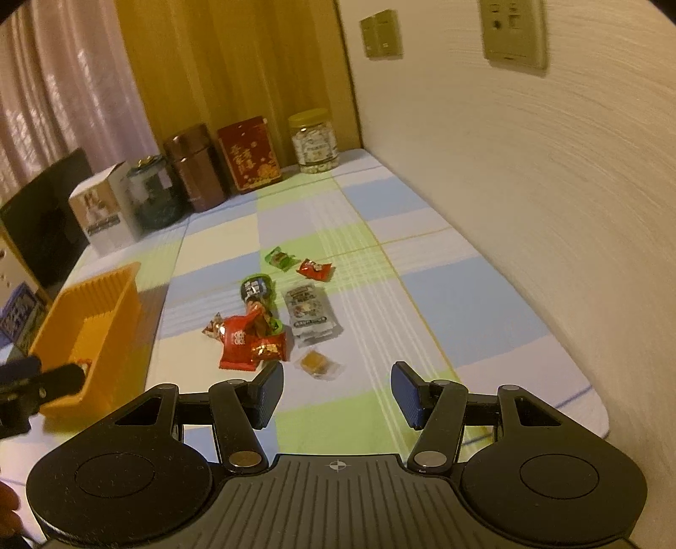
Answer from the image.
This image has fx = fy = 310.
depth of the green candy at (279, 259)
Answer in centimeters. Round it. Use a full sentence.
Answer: The z-distance from the camera to the green candy at (279, 259) is 45 centimeters.
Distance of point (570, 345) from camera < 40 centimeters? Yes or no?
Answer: yes
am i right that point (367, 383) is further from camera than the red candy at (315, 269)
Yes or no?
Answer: no
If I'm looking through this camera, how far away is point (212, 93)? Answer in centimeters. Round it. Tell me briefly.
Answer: Point (212, 93) has a depth from the camera of 59 centimeters.
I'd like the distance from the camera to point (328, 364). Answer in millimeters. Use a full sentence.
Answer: Seen from the camera, point (328, 364) lies at a depth of 314 millimeters.
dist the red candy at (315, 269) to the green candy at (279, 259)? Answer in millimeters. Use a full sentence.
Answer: The estimated distance from the green candy at (279, 259) to the red candy at (315, 269) is 71 millimeters.
